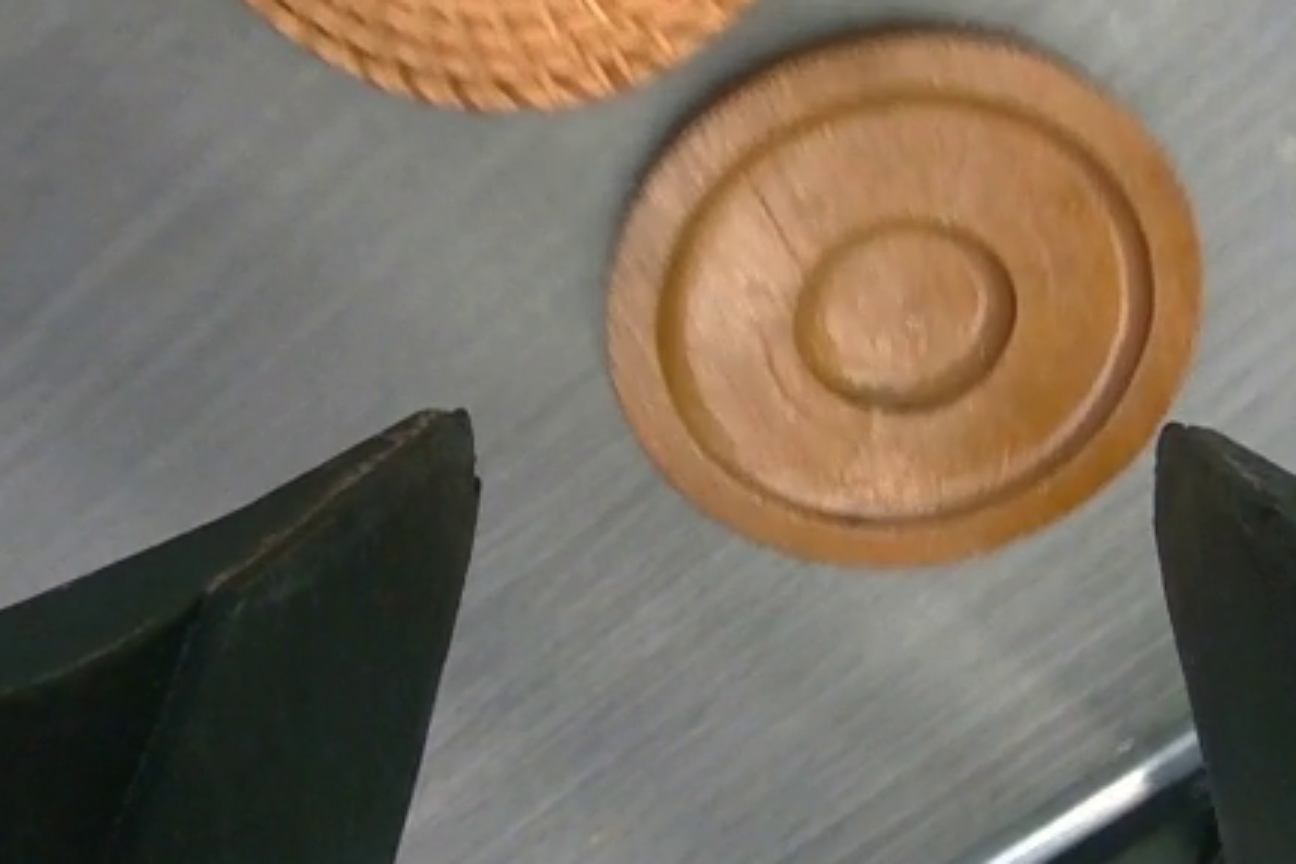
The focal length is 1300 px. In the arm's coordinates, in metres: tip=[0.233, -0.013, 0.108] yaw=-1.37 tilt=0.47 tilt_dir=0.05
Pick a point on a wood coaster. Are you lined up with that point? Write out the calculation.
Wood coaster: pixel (910, 271)
Where the gripper would land: (782, 200)
Gap right in the image: about 0.022 m
Gap up in the image: about -0.016 m
Image right, in the arm's axes = (cos(yaw), sin(yaw)) = (cos(-1.37), sin(-1.37)) = (0.199, -0.980)
Image up, in the arm's axes = (-sin(yaw), cos(yaw)) = (0.980, 0.199)
Move = gap right * image right + gap up * image up = 0.022 * (0.199, -0.980) + (-0.016) * (0.980, 0.199) = (-0.011, -0.025) m
New position = tip + move = (0.233, -0.013) + (-0.011, -0.025) = (0.222, -0.038) m
Distance to move = sqrt((-0.011)^2 + (-0.025)^2) = 0.027 m
Lined up (within 0.02 m)? 0.027 >= 0.02, so no
